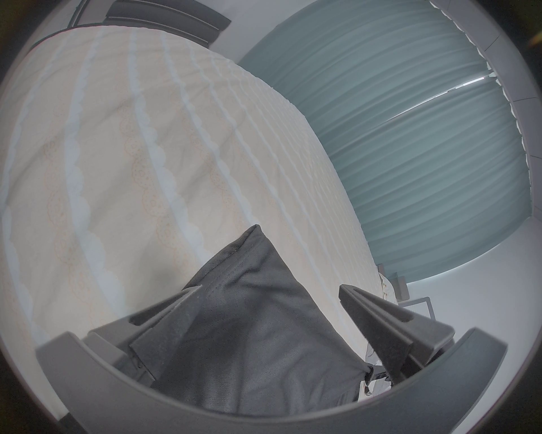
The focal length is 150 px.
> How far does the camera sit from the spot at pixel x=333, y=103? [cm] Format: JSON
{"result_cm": 107.6}
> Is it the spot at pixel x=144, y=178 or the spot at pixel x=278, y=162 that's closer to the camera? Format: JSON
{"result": "spot at pixel x=144, y=178"}
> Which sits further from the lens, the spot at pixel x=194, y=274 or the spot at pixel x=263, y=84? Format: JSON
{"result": "spot at pixel x=263, y=84"}
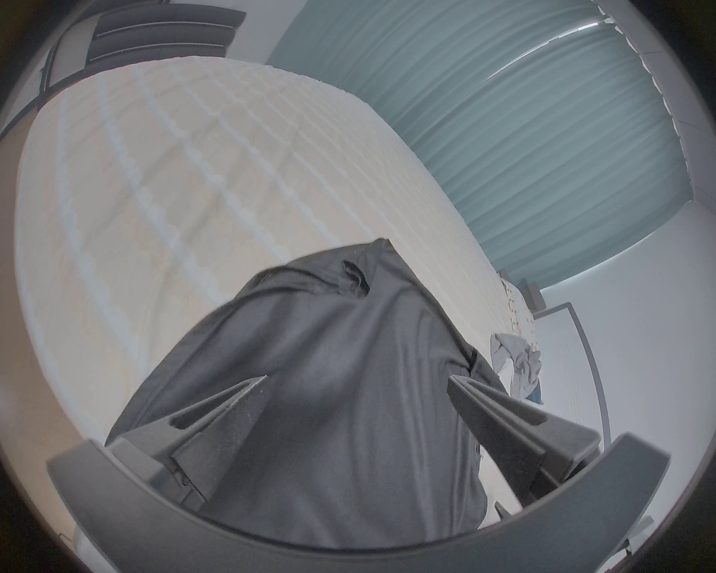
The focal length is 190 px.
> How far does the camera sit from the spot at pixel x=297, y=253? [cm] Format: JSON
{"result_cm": 20.8}
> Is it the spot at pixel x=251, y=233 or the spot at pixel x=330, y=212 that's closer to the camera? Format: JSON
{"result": "spot at pixel x=251, y=233"}
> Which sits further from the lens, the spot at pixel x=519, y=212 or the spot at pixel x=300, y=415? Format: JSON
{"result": "spot at pixel x=519, y=212"}
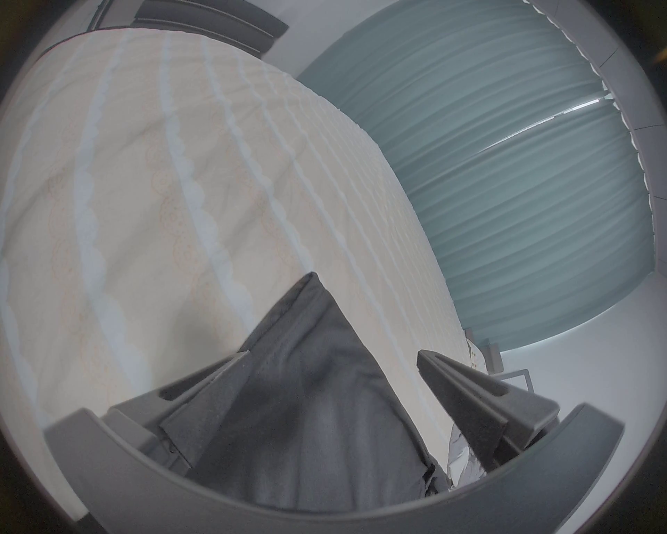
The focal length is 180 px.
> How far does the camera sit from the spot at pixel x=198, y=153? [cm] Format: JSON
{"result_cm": 11.7}
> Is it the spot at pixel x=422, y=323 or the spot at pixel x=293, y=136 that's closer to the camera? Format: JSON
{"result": "spot at pixel x=293, y=136"}
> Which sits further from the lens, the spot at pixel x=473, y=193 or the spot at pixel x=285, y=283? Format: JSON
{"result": "spot at pixel x=473, y=193"}
